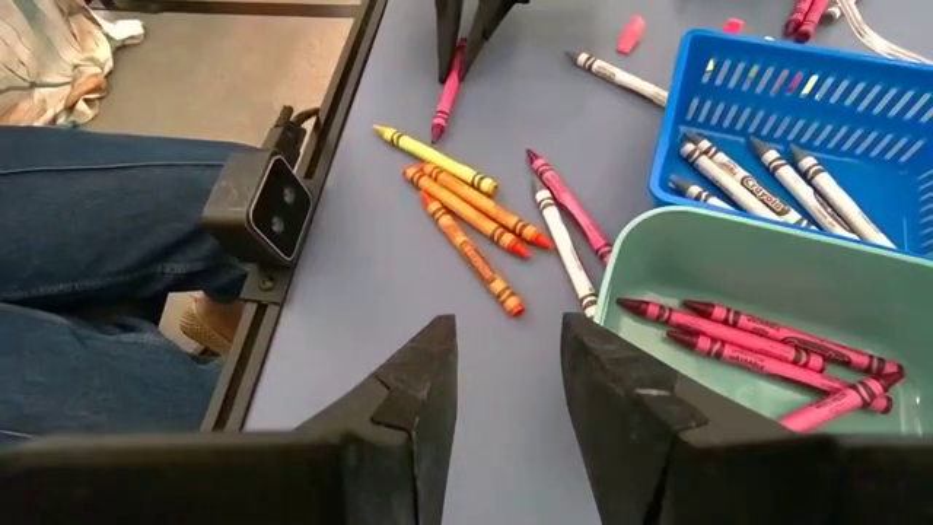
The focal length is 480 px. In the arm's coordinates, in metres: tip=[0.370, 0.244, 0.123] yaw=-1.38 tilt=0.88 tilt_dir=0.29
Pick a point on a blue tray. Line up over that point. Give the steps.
Blue tray: at (796, 101)
Going straight down, the gripper lands at: (523, 438)
Gap right in the image ≈ 0.155 m
Gap up in the image ≈ 0.161 m
Image right, in the arm's axes = (cos(yaw), sin(yaw)) = (cos(-1.38), sin(-1.38)) = (0.190, -0.982)
Image up, in the arm's axes = (-sin(yaw), cos(yaw)) = (0.982, 0.190)
Move = gap right × image right + gap up × image up = 0.155 × (0.190, -0.982) + 0.161 × (0.982, 0.190) = (0.188, -0.122) m
Goal = tip + move = (0.370, 0.244) + (0.188, -0.122) = (0.558, 0.122) m
Length of the move = √(0.188² + (-0.122)²) = 0.224 m
Lined up before moving (within 0.02 m)? 0.224 ≥ 0.02, so no
